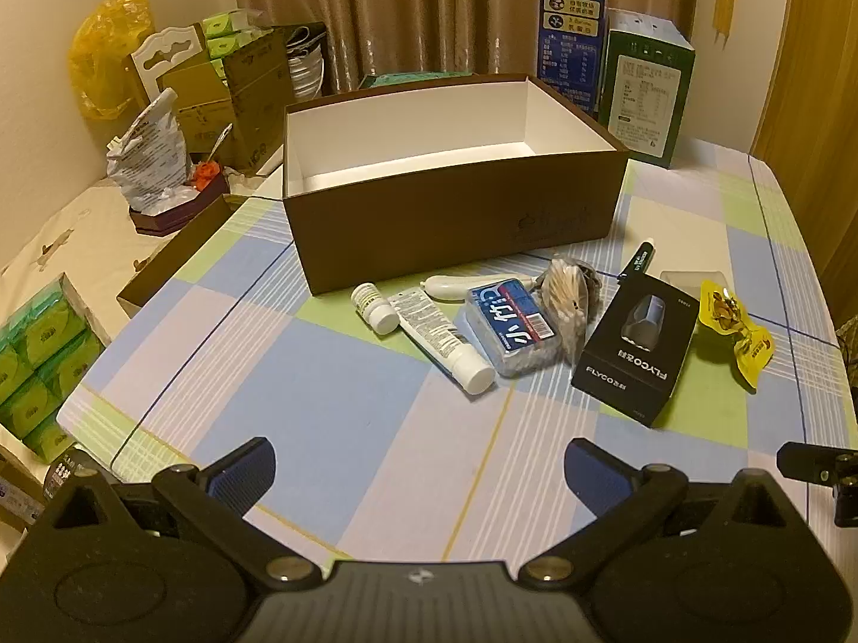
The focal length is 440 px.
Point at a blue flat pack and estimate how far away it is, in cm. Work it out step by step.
Pixel: (514, 322)
Endpoints: (478, 285), (537, 369)
Size in pixels = sqrt((537 - 478)**2 + (369 - 285)**2) = 103 px
Actual size ~ 9.1 cm
Depth = focal length * actual size / size in pixels = 440 * 9.1 / 103 = 38.9 cm
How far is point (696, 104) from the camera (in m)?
1.012
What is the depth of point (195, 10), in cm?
134.3
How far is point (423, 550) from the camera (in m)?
0.273
